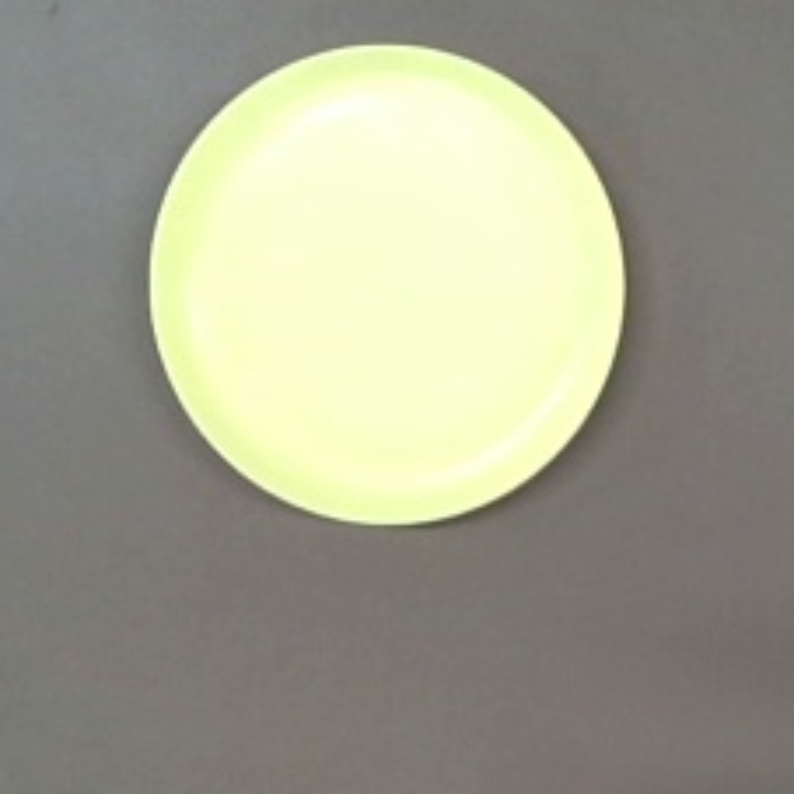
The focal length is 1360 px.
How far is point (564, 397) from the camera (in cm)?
53.4
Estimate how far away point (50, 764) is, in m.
0.568
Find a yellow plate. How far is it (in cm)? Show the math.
Pixel: (390, 274)
Endpoints: (388, 47), (388, 522)
Span in the image = 522 − 47 = 475 px
Real span ≈ 18.4 cm
Distance from the camera = focal length × real span ÷ span in the image = 1360 × 18.4 ÷ 475 = 52.7 cm
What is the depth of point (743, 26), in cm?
52.3
